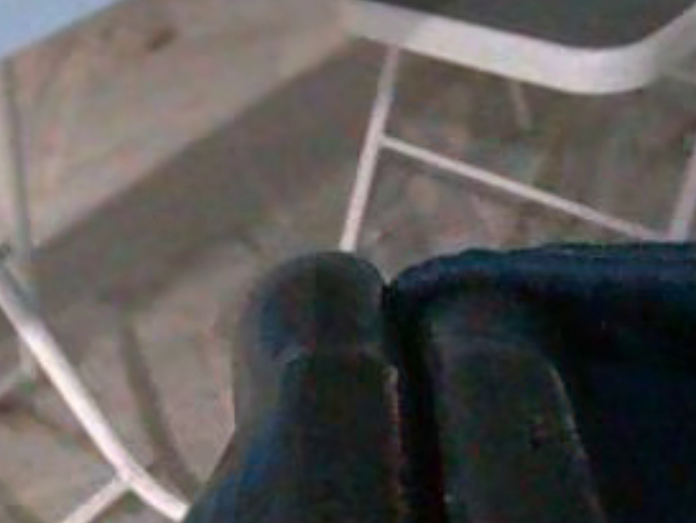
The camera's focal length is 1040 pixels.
distance from camera to the point at (452, 271)? Roughly is fine.
9 cm
Compare the depth of the point at (95, 478) and the point at (449, 519). Which is farther?
the point at (95, 478)
Not the pixel distance, the real one: how far is the point at (511, 506) from the point at (36, 304)? Roughly is fine.
87 cm
Could you check which is nearer to the camera, the point at (511, 506) or the point at (36, 304)?
the point at (511, 506)
Distance of the point at (562, 366) from the lens? Roughly is fine.
8 cm
What is the distance between the camera and the point at (393, 491)? Roughly is fine.
7 cm
For the log: distance between the point at (393, 491) and the point at (95, 478)? Roughly is fine.
106 cm
Tell me how far it is between the point at (449, 519) and the point at (452, 271). Roughly is fine.
3 cm
